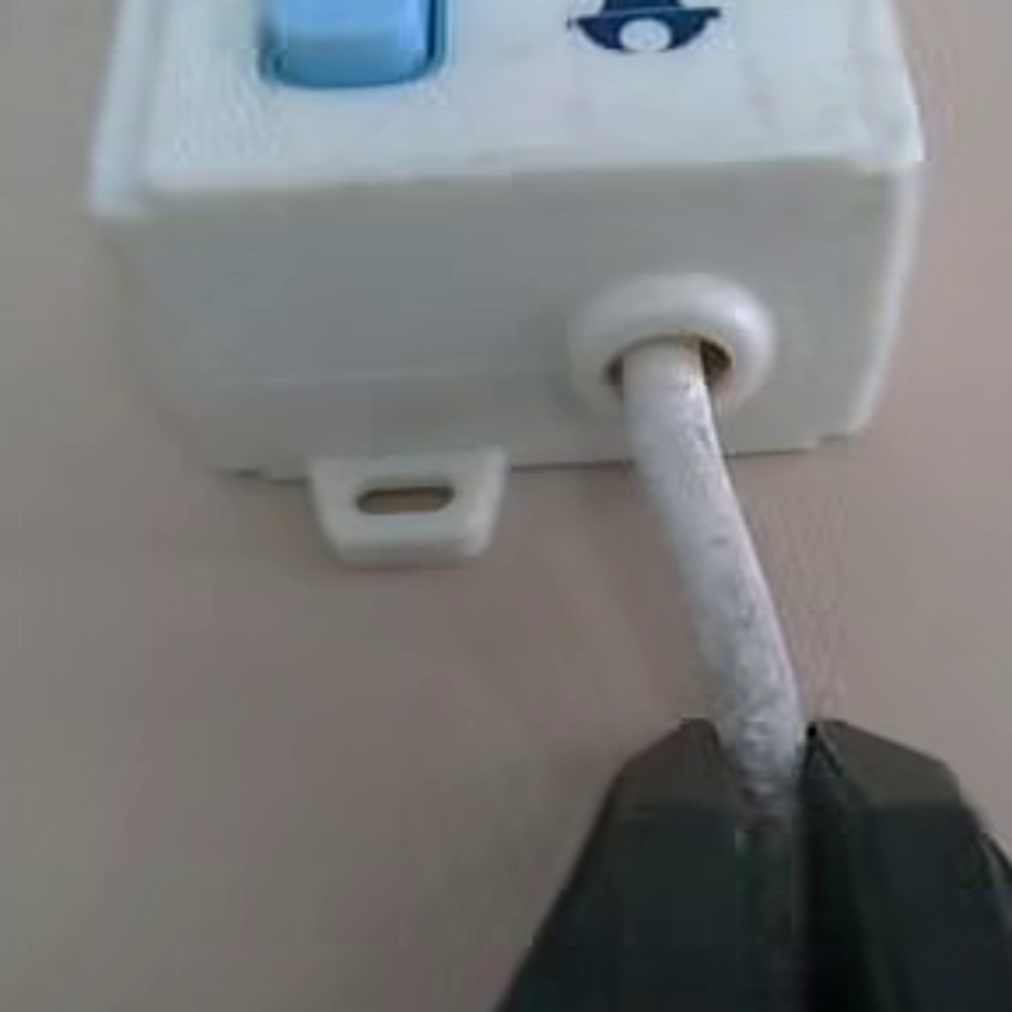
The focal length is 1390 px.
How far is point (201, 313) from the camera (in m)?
0.103
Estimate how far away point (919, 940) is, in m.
0.068
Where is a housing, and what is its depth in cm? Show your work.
Position in the image: (502, 141)
Edges: (92, 190), (919, 190)
Span in pixels = 919 - 92 = 827 px
Physical span ≈ 5.8 cm
Depth = focal length * physical span / span in pixels = 1390 * 5.8 / 827 = 9.7 cm
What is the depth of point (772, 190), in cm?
9.7
